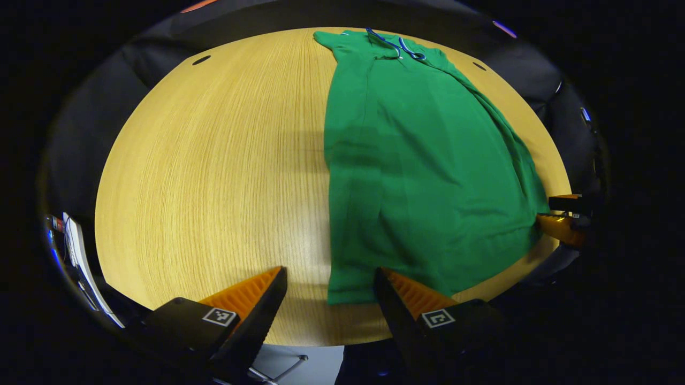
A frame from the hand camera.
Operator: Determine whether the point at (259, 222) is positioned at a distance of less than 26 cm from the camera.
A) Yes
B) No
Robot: A
